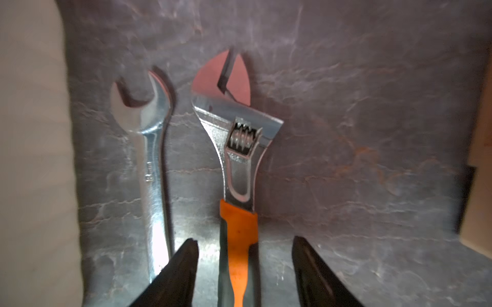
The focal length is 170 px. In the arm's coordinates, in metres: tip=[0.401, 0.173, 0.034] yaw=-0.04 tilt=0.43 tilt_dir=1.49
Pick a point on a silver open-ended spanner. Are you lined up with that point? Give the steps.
Silver open-ended spanner: pixel (142, 120)
Going straight down, the gripper lands at: (243, 246)
Offset right in the image ≈ -0.062 m
Offset up in the image ≈ 0.068 m
Image right, in the arm's axes = (cos(yaw), sin(yaw)) = (cos(-0.04), sin(-0.04)) = (0.999, -0.040)
Image up, in the arm's axes = (-sin(yaw), cos(yaw)) = (0.040, 0.999)
Move = offset right * image right + offset up * image up = -0.062 * (0.999, -0.040) + 0.068 * (0.040, 0.999) = (-0.059, 0.070) m
Goal = tip + move = (0.401, 0.173) + (-0.059, 0.070) = (0.342, 0.243) m
Length of the move = sqrt((-0.059)^2 + 0.070^2) = 0.092 m
Lined up (within 0.02 m)? 0.092 >= 0.02, so no
